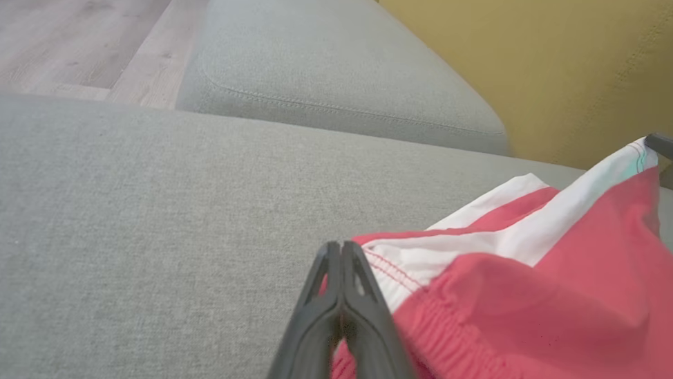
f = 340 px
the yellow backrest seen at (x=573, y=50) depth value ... 22.4 in
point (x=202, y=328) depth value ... 5.9 in
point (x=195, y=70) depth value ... 19.9 in
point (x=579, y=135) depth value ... 22.4 in
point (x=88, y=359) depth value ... 5.1 in
